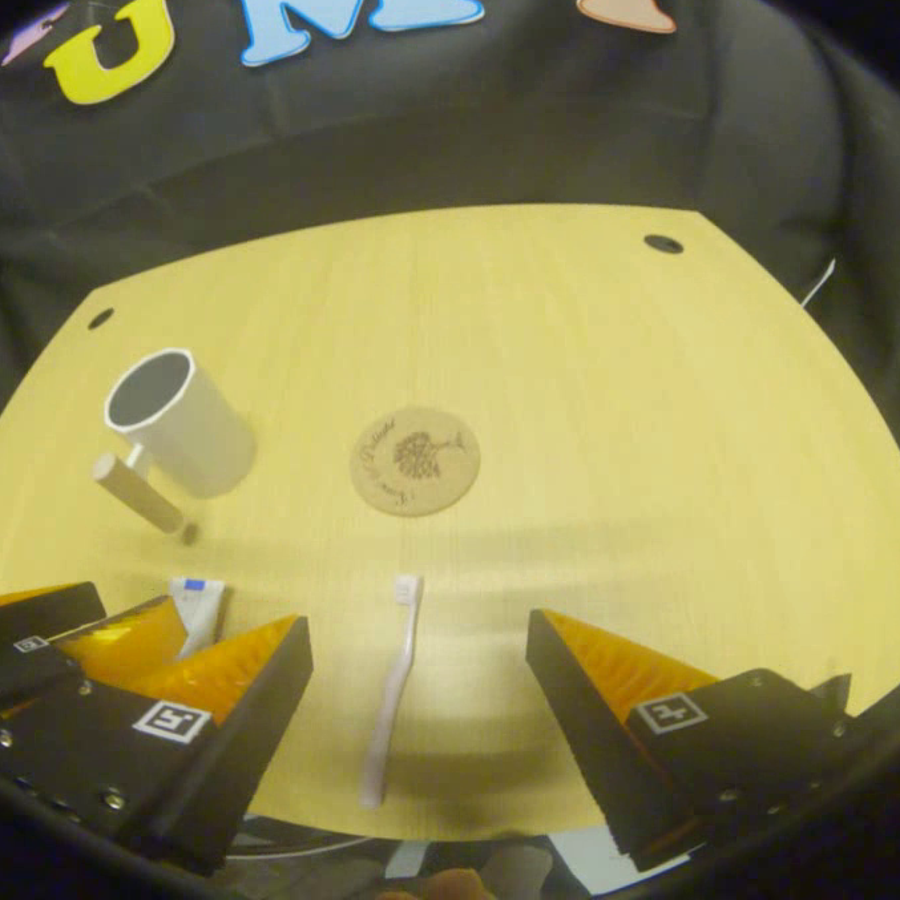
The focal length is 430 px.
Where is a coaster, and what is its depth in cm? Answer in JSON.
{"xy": [414, 465], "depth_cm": 30.7}
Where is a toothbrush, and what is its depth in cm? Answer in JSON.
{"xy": [408, 585], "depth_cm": 24.9}
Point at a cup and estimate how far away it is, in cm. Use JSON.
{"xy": [172, 416], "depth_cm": 24.0}
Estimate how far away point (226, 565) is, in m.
0.275
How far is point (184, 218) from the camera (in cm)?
59.5
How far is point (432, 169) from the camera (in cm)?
52.3
